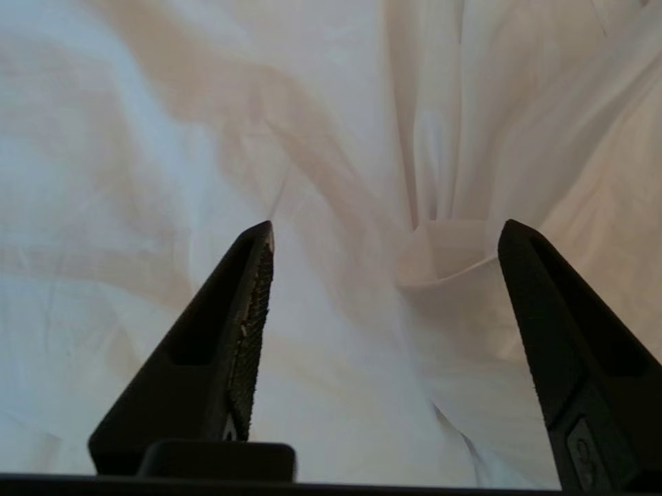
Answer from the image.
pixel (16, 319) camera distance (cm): 21.3
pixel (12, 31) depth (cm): 20.5
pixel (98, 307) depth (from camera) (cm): 20.5
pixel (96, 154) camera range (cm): 20.7
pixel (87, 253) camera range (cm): 19.7
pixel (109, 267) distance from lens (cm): 20.0
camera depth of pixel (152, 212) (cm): 20.5
